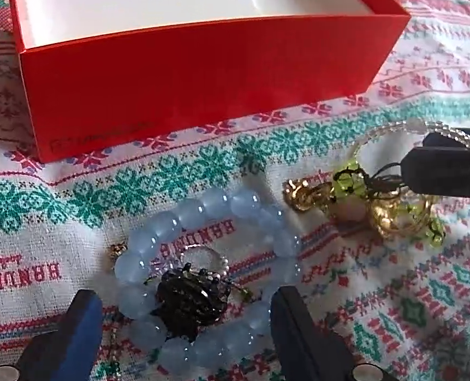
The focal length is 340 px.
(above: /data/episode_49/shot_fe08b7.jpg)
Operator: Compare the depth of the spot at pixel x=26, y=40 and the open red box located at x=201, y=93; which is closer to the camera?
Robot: The spot at pixel x=26, y=40
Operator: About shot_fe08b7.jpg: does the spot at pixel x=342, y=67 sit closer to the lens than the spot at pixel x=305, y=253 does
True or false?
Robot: False
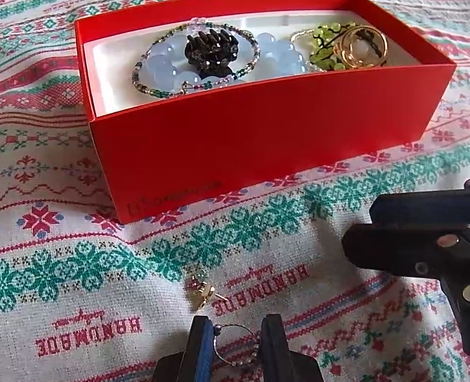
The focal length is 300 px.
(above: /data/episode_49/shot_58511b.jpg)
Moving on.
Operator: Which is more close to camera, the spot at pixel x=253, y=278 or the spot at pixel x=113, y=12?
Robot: The spot at pixel x=253, y=278
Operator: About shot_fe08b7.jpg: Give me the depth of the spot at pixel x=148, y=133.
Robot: 6.6 in
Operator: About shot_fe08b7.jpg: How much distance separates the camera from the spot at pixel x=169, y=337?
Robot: 5.0 in
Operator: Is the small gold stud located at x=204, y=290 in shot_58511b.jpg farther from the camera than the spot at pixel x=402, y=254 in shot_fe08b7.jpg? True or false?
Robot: False
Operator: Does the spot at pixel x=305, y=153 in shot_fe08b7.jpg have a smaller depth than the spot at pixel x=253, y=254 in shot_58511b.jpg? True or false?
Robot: False
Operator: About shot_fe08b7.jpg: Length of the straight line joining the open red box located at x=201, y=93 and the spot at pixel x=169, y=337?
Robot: 3.8 in
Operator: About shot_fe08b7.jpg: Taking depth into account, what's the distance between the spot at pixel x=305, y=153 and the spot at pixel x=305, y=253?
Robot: 1.8 in
